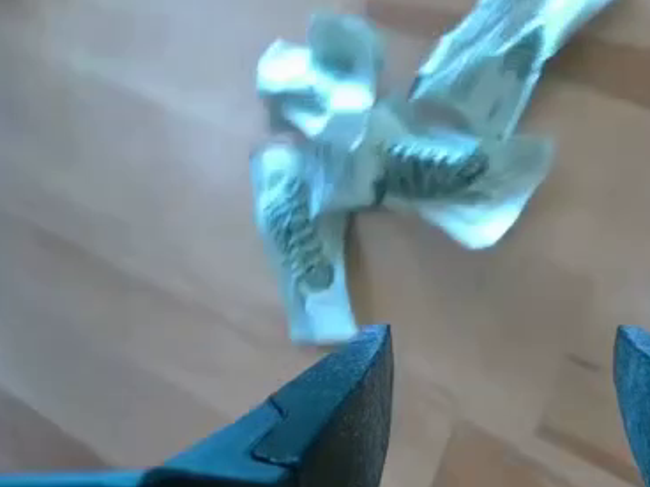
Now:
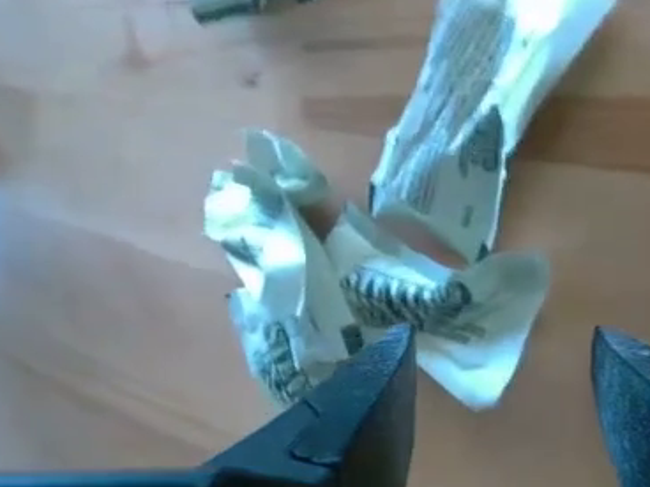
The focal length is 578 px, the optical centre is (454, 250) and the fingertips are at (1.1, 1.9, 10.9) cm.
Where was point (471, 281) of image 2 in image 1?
[491, 154]
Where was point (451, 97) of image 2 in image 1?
[505, 16]
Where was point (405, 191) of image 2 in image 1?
[450, 80]
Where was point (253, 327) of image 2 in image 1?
[272, 183]
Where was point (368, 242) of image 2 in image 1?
[400, 123]
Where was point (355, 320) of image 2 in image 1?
[384, 176]
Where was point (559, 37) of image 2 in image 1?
out of view
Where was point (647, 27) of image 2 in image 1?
out of view
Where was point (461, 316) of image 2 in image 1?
[473, 185]
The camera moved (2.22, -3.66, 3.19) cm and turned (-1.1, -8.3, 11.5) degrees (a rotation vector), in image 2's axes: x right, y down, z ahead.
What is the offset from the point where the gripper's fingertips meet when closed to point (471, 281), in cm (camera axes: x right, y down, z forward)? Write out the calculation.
In image 1: (491, 154)
Lens distortion: small
Without the rotation = (491, 154) rotated by (1.1, 8.3, -11.5) degrees = (555, 127)
Parallax in y = 127 - 281 = -154 px
Pixels from centre = 127 - 250 = -123 px
Depth = (focal length * move down - pixels from centre * move ahead) / parallax = (578 * (-3.66) - (-123) * 3.19) / (-154) = (-2115.48 - (-392.37)) / (-154) = -1723.11 / (-154) = 11.2 cm
Right of the camera = (x - centre x) * depth / focal length = (471 - 454) * 11.2 / 578 = 0.3 cm
Down from the camera = (y - centre y) * depth / focal length = (281 - 250) * 11.2 / 578 = 0.6 cm
Offset = (right, down, depth) - fingertips = (0.3, 0.6, 11.2) - (1.1, 1.9, 10.9) = (-0.8, -1.3, 0.3) cm
Would the fingertips close on that exact spot? maybe
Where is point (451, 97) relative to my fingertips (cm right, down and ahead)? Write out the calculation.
In image 1: (505, 16)
Lens distortion: small
Without the rotation = (505, 16) rotated by (1.1, 8.3, -11.5) degrees = (541, -15)
Parallax in y = -15 - 97 = -112 px
Pixels from centre = -15 - 250 = -265 px
Depth = (focal length * move down - pixels from centre * move ahead) / parallax = (578 * (-3.66) - (-265) * 3.19) / (-112) = (-2115.48 - (-845.35)) / (-112) = -1270.13 / (-112) = 11.3 cm
Right of the camera = (x - centre x) * depth / focal length = (451 - 454) * 11.3 / 578 = -0.1 cm
Down from the camera = (y - centre y) * depth / focal length = (97 - 250) * 11.3 / 578 = -3.0 cm
Offset = (right, down, depth) - fingertips = (-0.1, -3.0, 11.3) - (1.1, 1.9, 10.9) = (-1.2, -4.9, 0.4) cm
Would the fingertips close on that exact spot? no
